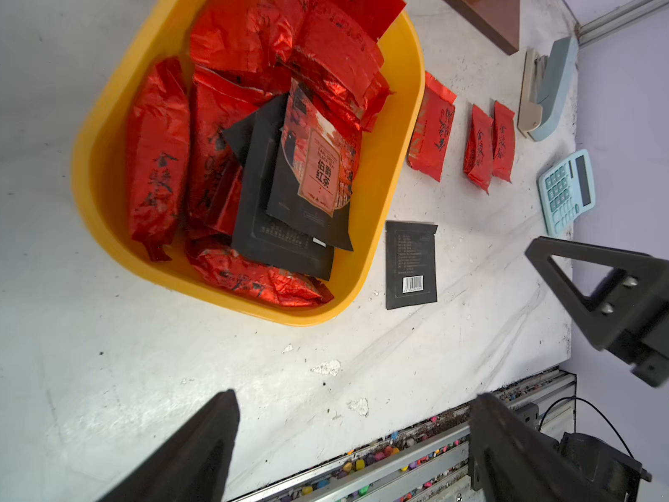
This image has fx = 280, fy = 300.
Operator: How far is the barcode located at (413, 282) displaced sideways from the gripper fingers?
Robot: Right: 2.5 inches.
Operator: How far is the shallow yellow plastic tray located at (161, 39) displaced sideways from the gripper fingers?
Robot: Left: 3.8 inches.
Operator: Find the gripper-frame vertical offset from the pointing axis to the shallow yellow plastic tray.
Robot: Up: 4.4 inches.
Operator: The shallow yellow plastic tray — how far ahead of the fingertips along the approach axis?
Robot: 4.1 inches.
